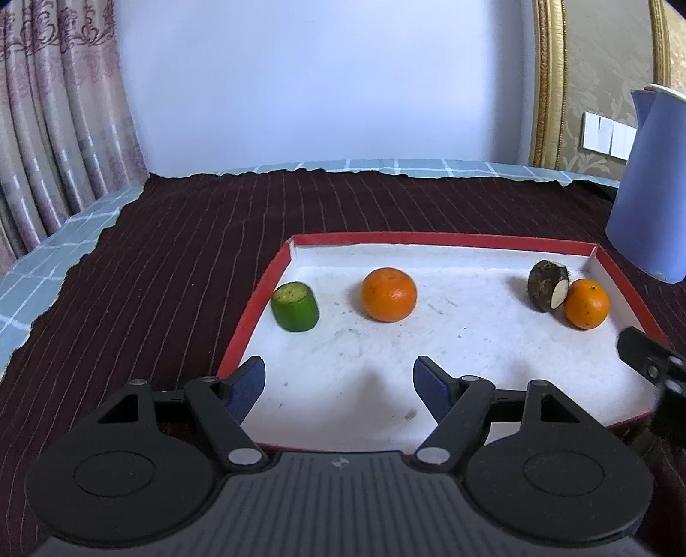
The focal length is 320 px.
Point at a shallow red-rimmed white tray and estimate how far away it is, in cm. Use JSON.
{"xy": [266, 295], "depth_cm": 24.0}
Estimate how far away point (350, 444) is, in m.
0.17
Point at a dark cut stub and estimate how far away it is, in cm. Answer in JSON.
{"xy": [548, 286], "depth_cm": 21.5}
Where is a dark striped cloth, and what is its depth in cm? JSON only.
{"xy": [180, 257], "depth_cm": 34.6}
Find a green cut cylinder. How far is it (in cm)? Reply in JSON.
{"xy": [295, 306], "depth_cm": 22.8}
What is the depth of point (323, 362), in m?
0.22
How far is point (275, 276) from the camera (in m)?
0.26
